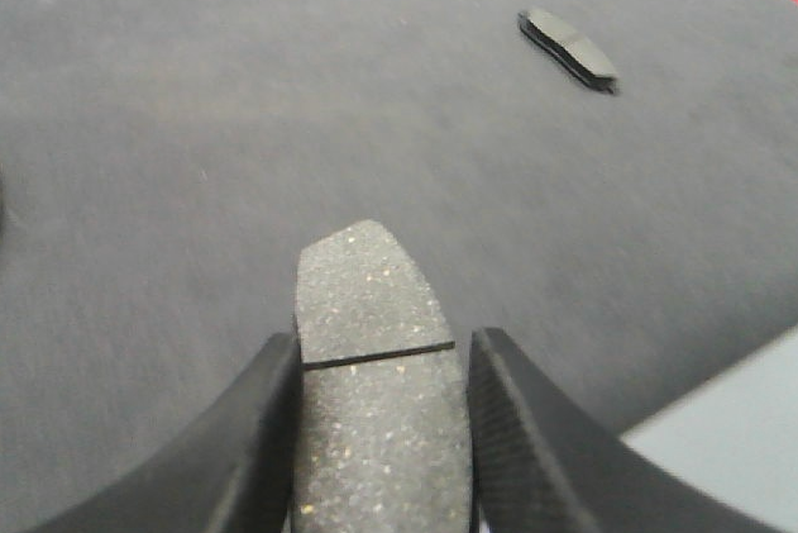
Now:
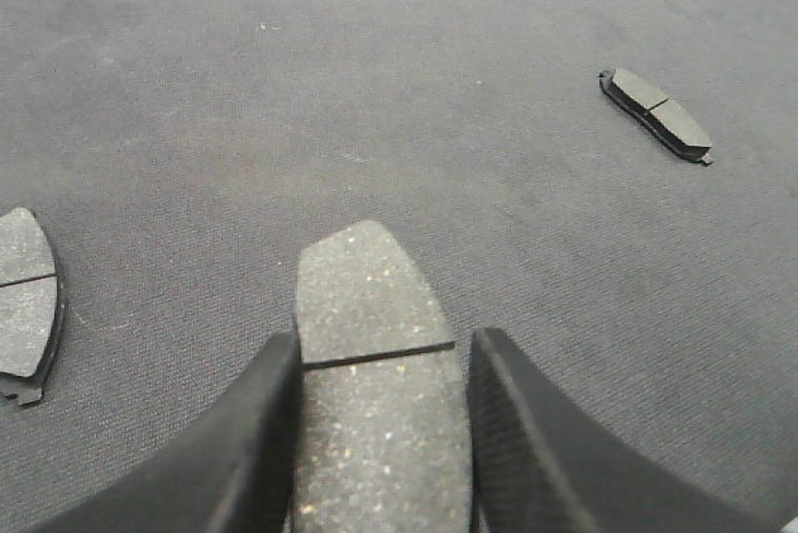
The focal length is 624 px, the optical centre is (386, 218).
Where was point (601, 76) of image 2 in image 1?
[519, 16]
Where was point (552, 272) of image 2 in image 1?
[461, 184]
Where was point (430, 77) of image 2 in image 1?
[357, 17]
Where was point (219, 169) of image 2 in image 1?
[150, 94]
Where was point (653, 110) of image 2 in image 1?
[566, 47]
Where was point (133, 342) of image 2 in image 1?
[66, 240]
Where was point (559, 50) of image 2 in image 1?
out of view
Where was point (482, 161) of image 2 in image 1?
[402, 90]
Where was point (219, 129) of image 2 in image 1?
[151, 60]
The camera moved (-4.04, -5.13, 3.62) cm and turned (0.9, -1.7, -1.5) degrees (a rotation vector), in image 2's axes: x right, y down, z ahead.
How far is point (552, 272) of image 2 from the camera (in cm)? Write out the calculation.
Match in image 1: (461, 184)
Lens distortion: small
Corrected for the turn = (461, 184) rotated by (-0.9, 1.7, 1.5) degrees = (481, 196)
Shift in y = 196 − 272 = -76 px
Pixels from centre = 196 − 218 = -22 px
Depth = (focal length × move down − pixels from centre × move ahead) / shift = (624 × (-5.13) − (-22) × 3.62) / (-76) = (-3201.12 − (-79.64)) / (-76) = -3121.48 / (-76) = 41.1 cm
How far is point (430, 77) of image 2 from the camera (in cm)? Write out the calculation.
Match in image 1: (357, 17)
Lens distortion: small
Corrected for the turn = (357, 17) rotated by (-0.9, 1.7, 1.5) degrees = (381, 27)
Shift in y = 27 − 77 = -50 px
Pixels from centre = 27 − 218 = -191 px
Depth = (focal length × move down − pixels from centre × move ahead) / shift = (624 × (-5.13) − (-191) × 3.62) / (-50) = (-3201.12 − (-691.42)) / (-50) = -2509.7 / (-50) = 50.2 cm
